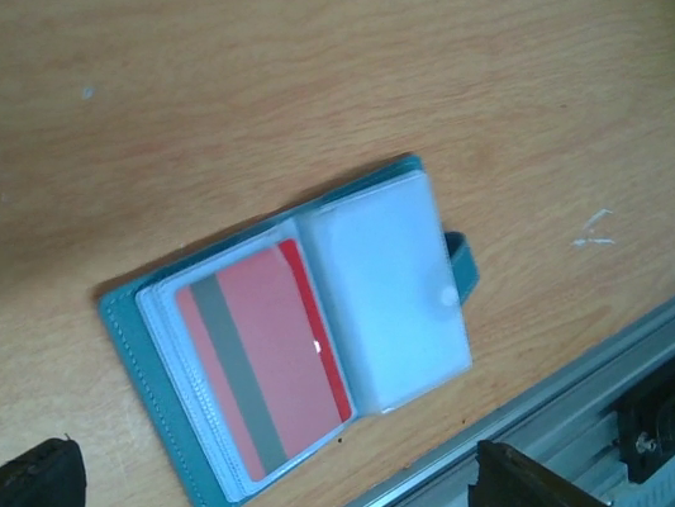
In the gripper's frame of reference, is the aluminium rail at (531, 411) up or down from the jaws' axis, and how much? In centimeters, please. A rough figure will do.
The up/down offset of the aluminium rail at (531, 411) from the tool axis, in the gripper's frame, is 13 cm down.

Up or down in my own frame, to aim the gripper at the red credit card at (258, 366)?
To aim directly at the red credit card at (258, 366), the end effector must shift, in its own frame, down.

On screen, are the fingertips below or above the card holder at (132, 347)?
The fingertips appear below the card holder at (132, 347) in the image.

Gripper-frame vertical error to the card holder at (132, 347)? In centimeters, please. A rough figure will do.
The up/down offset of the card holder at (132, 347) from the tool axis, in gripper coordinates, is 2 cm down.

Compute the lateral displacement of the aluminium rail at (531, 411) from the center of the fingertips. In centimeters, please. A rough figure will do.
The lateral shift required before the jaws line up with the aluminium rail at (531, 411) is 16 cm to the right.

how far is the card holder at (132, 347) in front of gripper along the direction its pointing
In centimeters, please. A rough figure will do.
The forward offset of the card holder at (132, 347) from the gripper's fingertips along the approach axis is 8 cm.

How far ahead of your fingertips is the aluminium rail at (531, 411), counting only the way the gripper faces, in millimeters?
Counting only the direction the gripper points, the aluminium rail at (531, 411) is ahead of the jaw tips by 175 mm.

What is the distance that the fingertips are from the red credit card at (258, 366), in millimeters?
Measured from the fingertips, the red credit card at (258, 366) is 99 mm away.

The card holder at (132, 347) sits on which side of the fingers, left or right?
For alignment with the card holder at (132, 347), the direction of travel is left.

